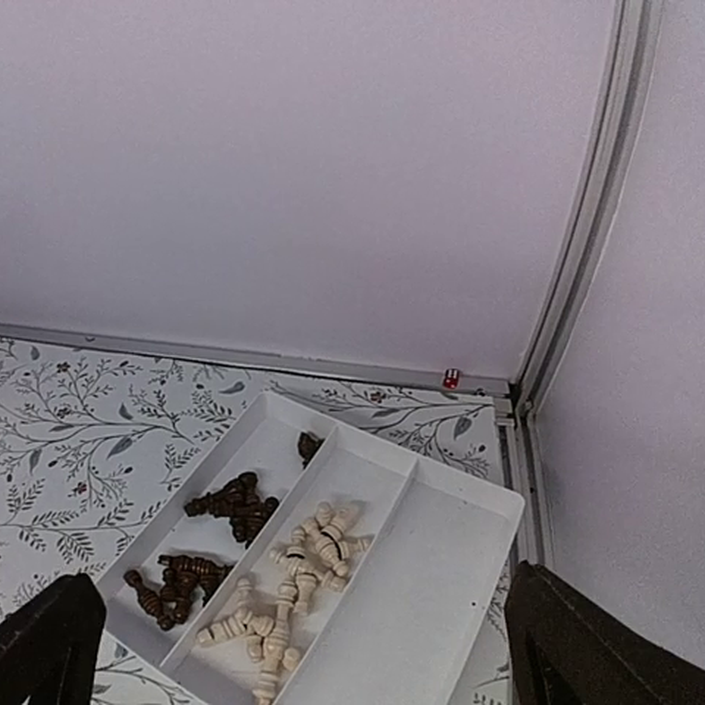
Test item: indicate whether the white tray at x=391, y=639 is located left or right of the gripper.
right
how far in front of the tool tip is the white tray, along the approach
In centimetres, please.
approximately 14.3 centimetres
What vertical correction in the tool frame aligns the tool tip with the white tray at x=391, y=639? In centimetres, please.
down: 25.0 centimetres
